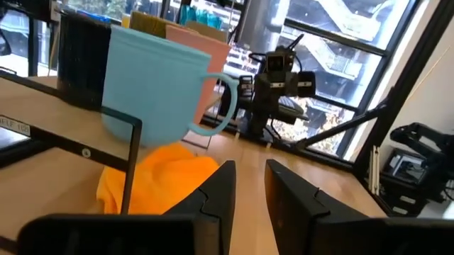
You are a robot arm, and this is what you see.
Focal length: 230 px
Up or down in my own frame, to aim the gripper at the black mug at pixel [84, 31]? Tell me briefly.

It's up in the gripper's frame.

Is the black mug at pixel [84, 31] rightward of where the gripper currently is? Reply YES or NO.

NO

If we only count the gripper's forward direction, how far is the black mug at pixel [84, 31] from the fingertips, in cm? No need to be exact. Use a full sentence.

The gripper's remaining advance to be level with the black mug at pixel [84, 31] is 13 cm.

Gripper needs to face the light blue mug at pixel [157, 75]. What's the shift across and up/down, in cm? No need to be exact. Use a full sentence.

Getting the TCP in line with the light blue mug at pixel [157, 75] takes 7 cm left and 3 cm up.

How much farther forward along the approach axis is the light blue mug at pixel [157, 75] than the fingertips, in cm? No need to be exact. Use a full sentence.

Moving straight along its axis, the tool tip reaches the level of the light blue mug at pixel [157, 75] after 9 cm.

